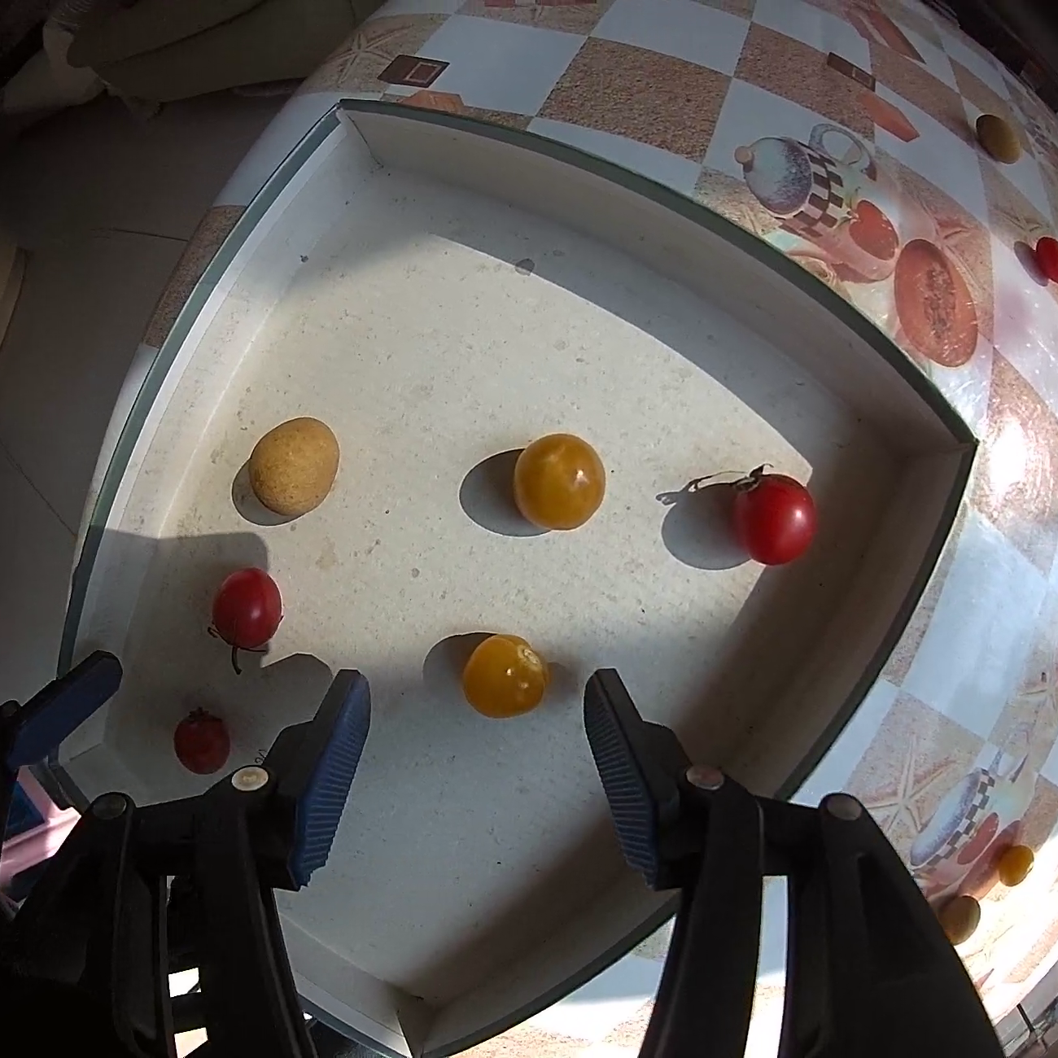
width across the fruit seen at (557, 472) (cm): 2.2
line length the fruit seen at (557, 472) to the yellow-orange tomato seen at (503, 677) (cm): 5.1
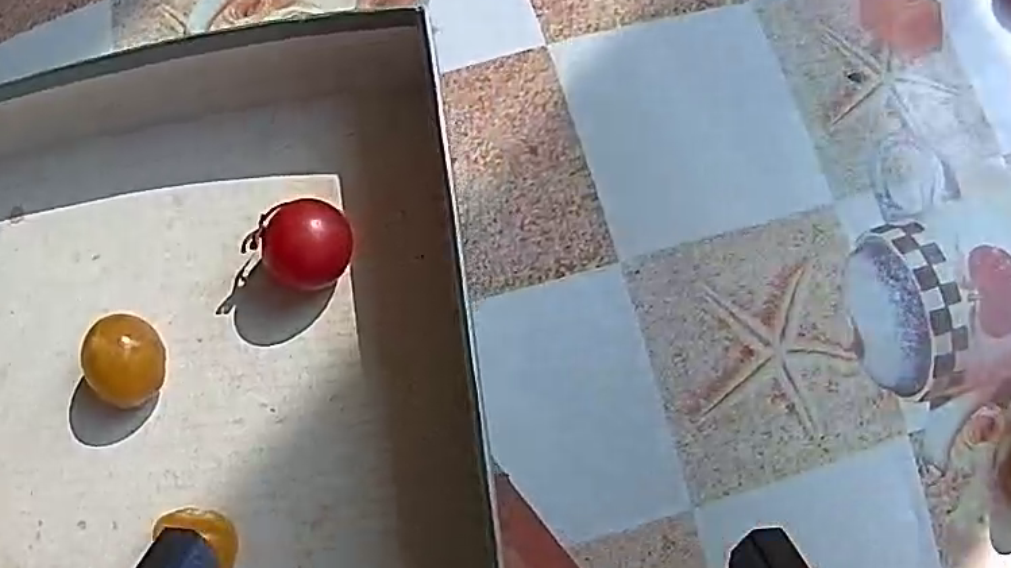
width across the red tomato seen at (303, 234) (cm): 2.2
